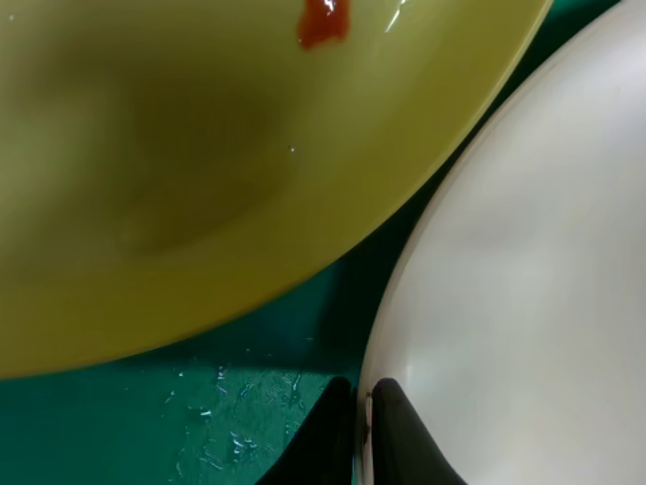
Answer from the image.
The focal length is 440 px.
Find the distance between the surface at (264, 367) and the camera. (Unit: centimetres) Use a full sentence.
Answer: The range from the camera to the surface at (264, 367) is 10.3 cm.
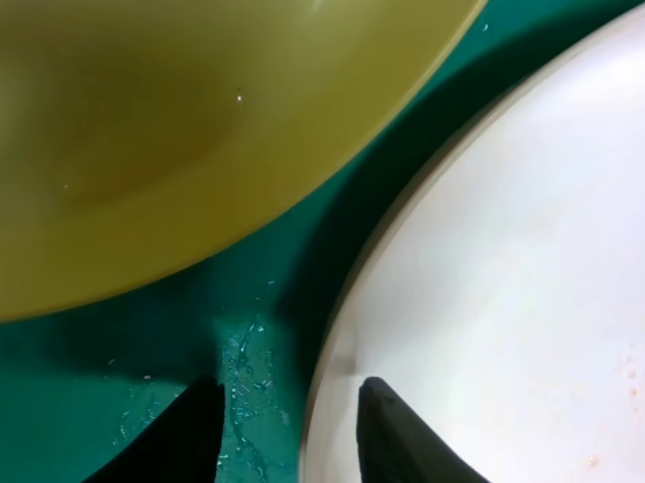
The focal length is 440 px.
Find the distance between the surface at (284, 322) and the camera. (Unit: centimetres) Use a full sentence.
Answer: The range from the camera to the surface at (284, 322) is 9.8 cm.
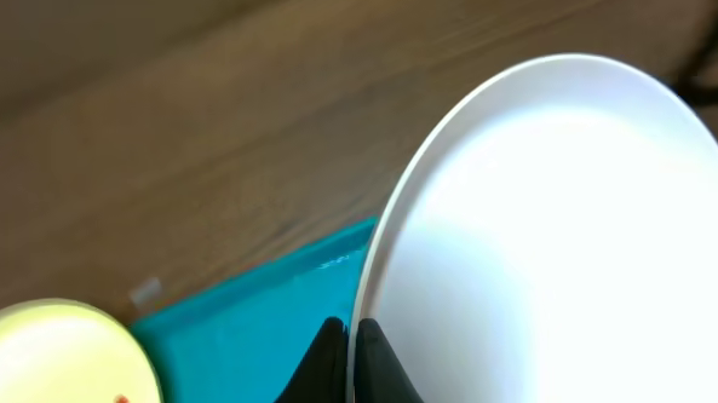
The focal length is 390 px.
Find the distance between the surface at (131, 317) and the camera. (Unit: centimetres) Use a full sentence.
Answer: The range from the camera to the surface at (131, 317) is 32.0 cm.
